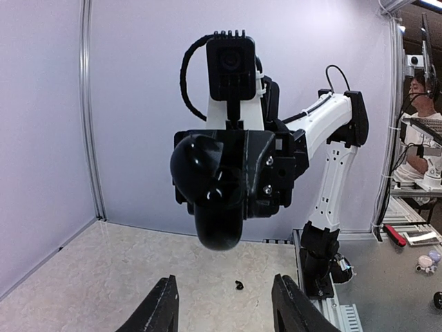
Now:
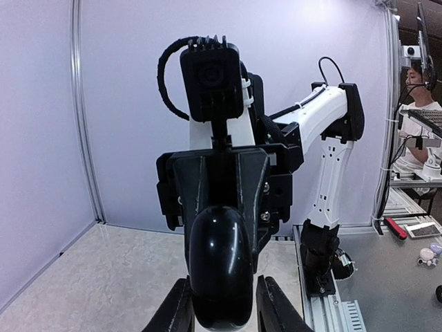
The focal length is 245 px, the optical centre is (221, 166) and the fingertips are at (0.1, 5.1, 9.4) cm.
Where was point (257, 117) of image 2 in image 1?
[271, 118]
